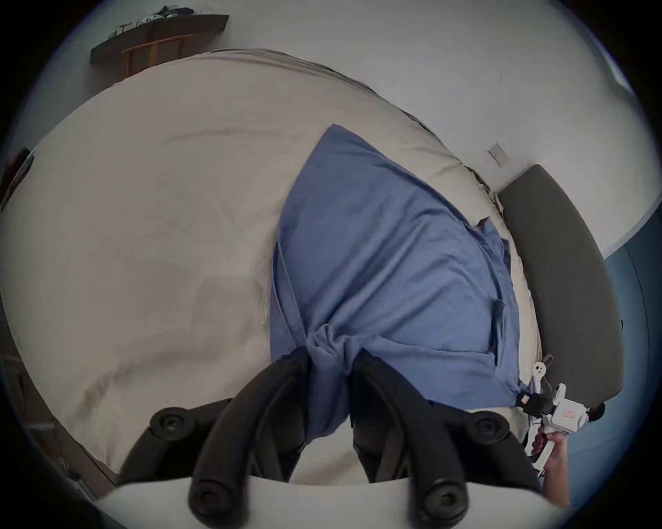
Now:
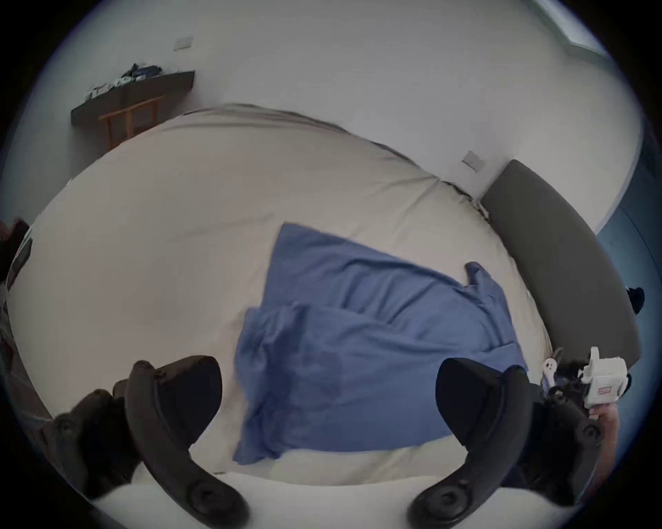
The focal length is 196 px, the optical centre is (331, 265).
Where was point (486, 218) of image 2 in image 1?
[501, 212]
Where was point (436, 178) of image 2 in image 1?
[459, 160]
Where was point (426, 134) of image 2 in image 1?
[458, 115]
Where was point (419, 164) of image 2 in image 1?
[444, 143]
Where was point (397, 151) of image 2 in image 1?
[425, 124]
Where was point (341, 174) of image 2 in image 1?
[372, 123]
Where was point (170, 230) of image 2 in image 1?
[191, 126]
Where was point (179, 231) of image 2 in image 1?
[200, 128]
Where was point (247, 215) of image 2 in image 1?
[277, 127]
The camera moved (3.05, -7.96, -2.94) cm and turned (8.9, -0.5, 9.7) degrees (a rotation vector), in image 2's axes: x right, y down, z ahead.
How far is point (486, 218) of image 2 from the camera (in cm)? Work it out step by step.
Match in image 1: (501, 212)
Lens distortion: too large to triangulate
Depth by eye: about 108.1 cm
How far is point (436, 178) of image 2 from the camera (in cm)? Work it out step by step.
Match in image 1: (459, 160)
Lens distortion: too large to triangulate
Depth by eye: about 116.4 cm
